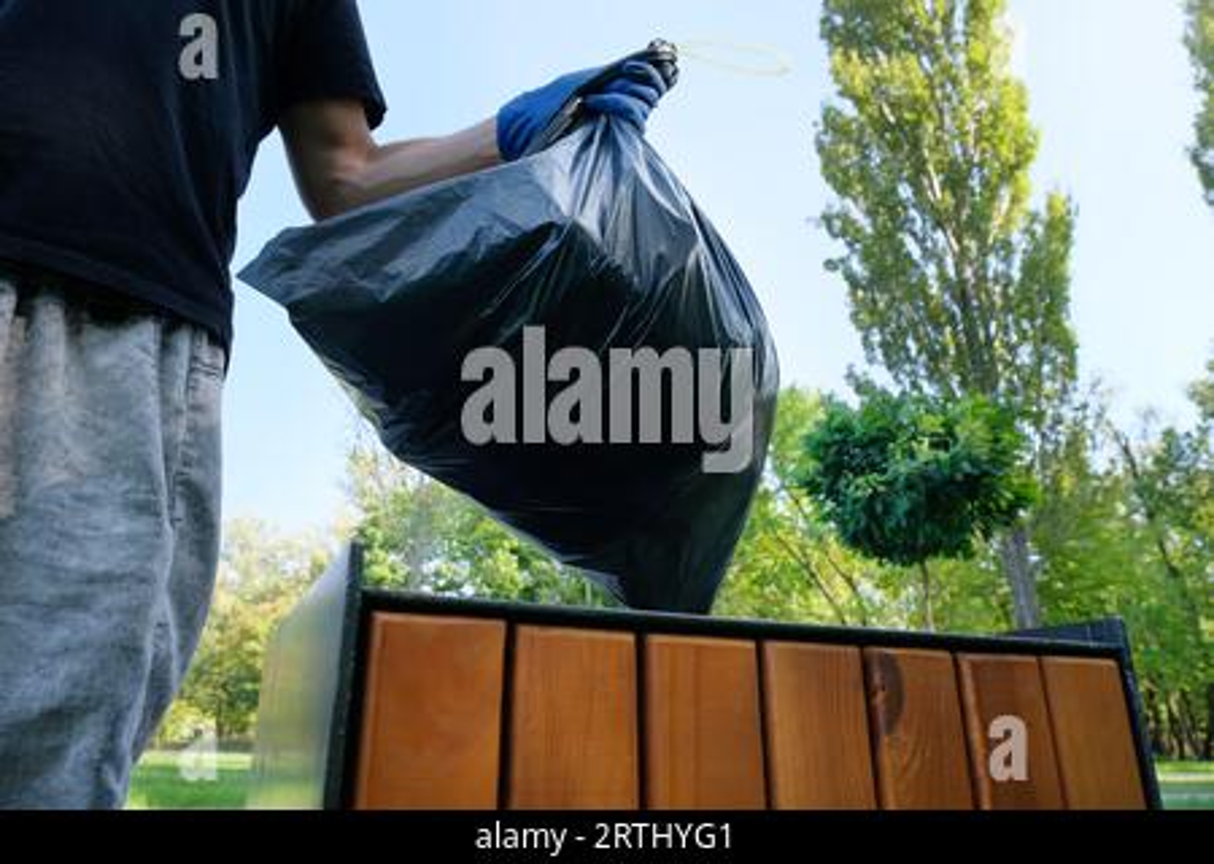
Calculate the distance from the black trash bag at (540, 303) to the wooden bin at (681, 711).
390 millimetres
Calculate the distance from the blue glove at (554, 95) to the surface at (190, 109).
393 millimetres
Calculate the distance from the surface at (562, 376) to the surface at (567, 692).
351 millimetres
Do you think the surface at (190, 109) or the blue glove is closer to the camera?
the surface at (190, 109)
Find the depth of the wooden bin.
923 millimetres
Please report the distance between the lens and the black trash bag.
1087 millimetres
